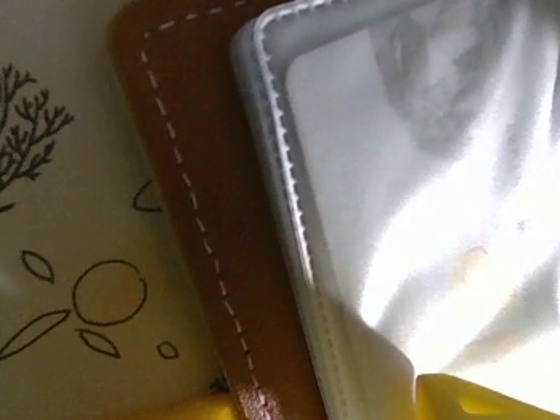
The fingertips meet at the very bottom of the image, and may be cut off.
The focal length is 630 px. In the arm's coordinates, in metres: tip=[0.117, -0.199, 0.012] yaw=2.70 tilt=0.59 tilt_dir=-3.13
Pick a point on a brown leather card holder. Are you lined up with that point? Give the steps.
Brown leather card holder: at (188, 212)
Where the gripper would land: (325, 408)
Gap right in the image ≈ -0.019 m
Gap up in the image ≈ 0.033 m
Image right, in the arm's axes = (cos(yaw), sin(yaw)) = (cos(2.70), sin(2.70)) = (-0.904, 0.427)
Image up, in the arm's axes = (-sin(yaw), cos(yaw)) = (-0.427, -0.904)
Move = gap right × image right + gap up × image up = -0.019 × (-0.904, 0.427) + 0.033 × (-0.427, -0.904) = (0.003, -0.038) m
New position = tip + move = (0.117, -0.199) + (0.003, -0.038) = (0.120, -0.237) m
Distance to move = √(0.003² + (-0.038)²) = 0.038 m
Lined up (within 0.02 m)? 0.038 ≥ 0.02, so no
